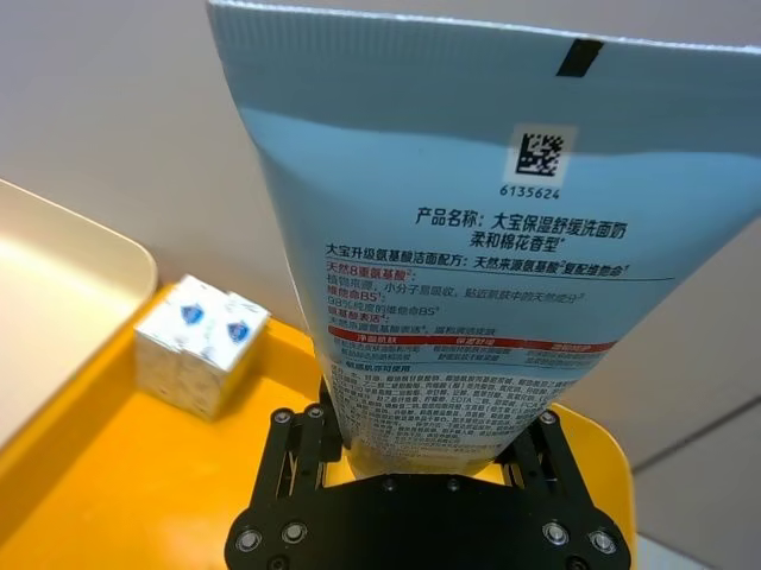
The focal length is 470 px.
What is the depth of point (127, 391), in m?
0.376
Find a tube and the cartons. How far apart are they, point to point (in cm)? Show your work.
Tube: pixel (476, 285), depth ≈ 7.1 cm
Cartons: pixel (196, 340), depth ≈ 32.4 cm
Offset across the image ≈ 14.8 cm
Depth offset = 32.4 − 7.1 = 25.3 cm
Straight-line distance = √(offset across the image² + depth offset²) = √(14.8² + 25.3²) = 29.3 cm
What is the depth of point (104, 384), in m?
0.338
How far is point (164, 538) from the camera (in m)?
0.332
